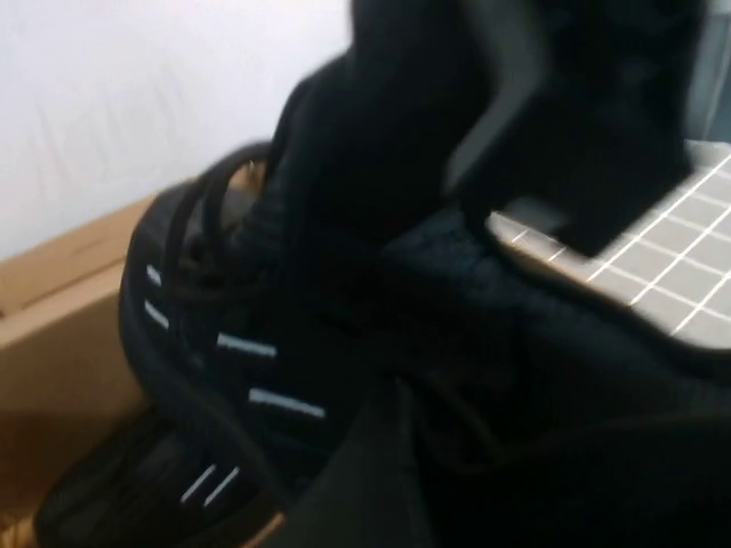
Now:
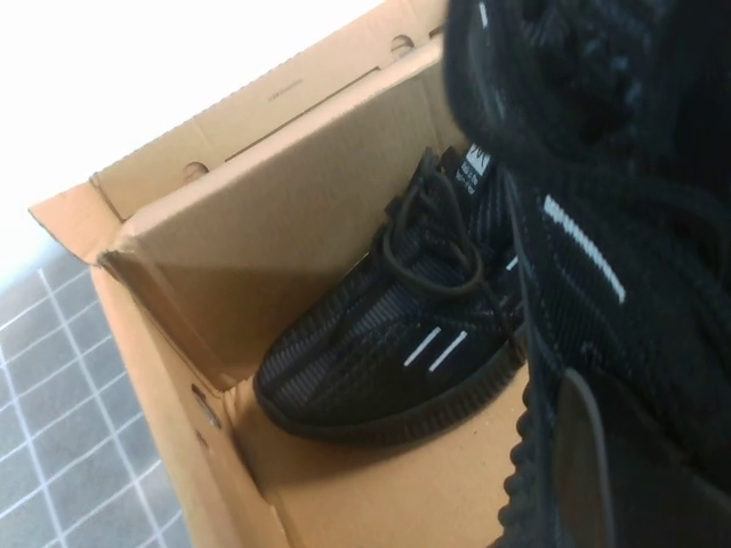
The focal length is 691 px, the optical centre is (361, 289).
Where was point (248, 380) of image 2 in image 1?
[27, 519]
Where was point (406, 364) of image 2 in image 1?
[183, 499]
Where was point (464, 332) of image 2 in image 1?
[237, 468]
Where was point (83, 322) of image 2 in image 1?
out of view
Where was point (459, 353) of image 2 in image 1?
[232, 487]
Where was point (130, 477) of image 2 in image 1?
out of view
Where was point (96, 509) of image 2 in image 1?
out of view
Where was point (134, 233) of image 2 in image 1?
out of view
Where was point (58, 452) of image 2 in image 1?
out of view
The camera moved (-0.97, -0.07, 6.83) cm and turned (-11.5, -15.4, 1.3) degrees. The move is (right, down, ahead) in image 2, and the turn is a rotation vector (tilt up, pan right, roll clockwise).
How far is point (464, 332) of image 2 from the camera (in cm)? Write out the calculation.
In image 1: (237, 468)
Lens distortion: small
With the camera's turn undone = (237, 468) rotated by (11.5, 15.4, -1.3) degrees = (428, 324)
Disparity in x = 428 - 464 = -36 px
Pixels from centre = 428 - 361 = 67 px
Depth = (focal length · move right - pixels from centre · move ahead) / disparity = (691 · (-0.97) - 67 · 6.83) / (-36) = (-670.27 - 457.61) / (-36) = -1127.88 / (-36) = 31.3 cm
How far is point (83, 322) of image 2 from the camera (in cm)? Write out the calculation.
In image 1: out of view, so can't triangulate
Estimated depth ≈ 49.8 cm
